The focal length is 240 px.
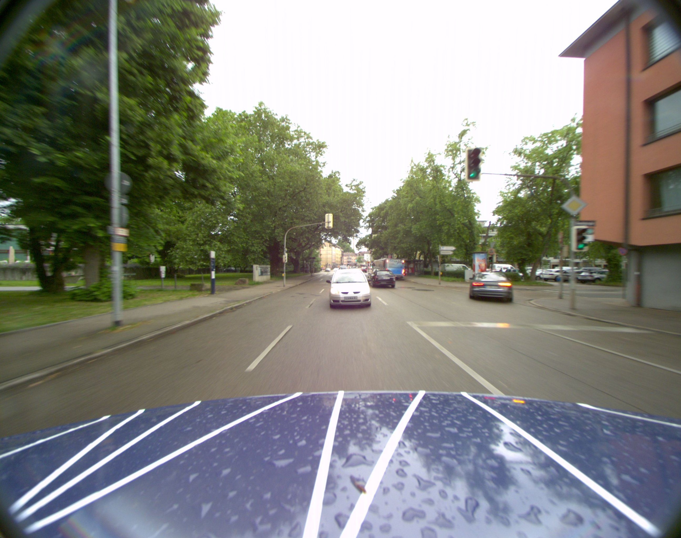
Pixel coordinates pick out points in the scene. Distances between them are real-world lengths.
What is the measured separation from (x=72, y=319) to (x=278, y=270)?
1098 inches

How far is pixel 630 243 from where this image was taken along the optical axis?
30.2 ft

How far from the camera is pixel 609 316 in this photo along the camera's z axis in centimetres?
857

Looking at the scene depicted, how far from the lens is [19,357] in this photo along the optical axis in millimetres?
4636

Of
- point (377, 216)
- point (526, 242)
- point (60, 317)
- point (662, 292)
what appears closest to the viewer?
point (60, 317)

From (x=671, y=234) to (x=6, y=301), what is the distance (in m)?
25.8

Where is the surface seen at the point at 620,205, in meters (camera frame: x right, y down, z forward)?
(11.18, -2.65, 9.60)

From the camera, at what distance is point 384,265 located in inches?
1279

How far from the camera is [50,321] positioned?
6.90 m

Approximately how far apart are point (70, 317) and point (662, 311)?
2009 cm

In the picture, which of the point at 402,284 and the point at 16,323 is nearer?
the point at 16,323

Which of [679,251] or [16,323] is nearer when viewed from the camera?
[16,323]

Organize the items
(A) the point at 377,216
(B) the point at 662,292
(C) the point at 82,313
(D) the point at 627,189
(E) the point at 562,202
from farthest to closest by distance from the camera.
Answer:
(A) the point at 377,216
(E) the point at 562,202
(D) the point at 627,189
(B) the point at 662,292
(C) the point at 82,313

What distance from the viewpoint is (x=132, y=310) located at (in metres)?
8.93

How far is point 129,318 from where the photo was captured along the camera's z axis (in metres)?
7.98

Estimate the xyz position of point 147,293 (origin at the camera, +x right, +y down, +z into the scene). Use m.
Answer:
(-11.56, 1.28, 14.20)

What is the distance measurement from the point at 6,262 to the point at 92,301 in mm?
39856

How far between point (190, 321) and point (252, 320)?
193 centimetres

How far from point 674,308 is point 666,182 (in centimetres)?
448

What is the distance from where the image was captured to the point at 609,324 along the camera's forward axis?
7.63 metres

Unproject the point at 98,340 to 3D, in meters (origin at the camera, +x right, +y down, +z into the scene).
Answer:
(-5.83, 1.64, 5.73)

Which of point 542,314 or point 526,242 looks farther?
point 526,242

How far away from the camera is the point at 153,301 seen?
35.6 ft
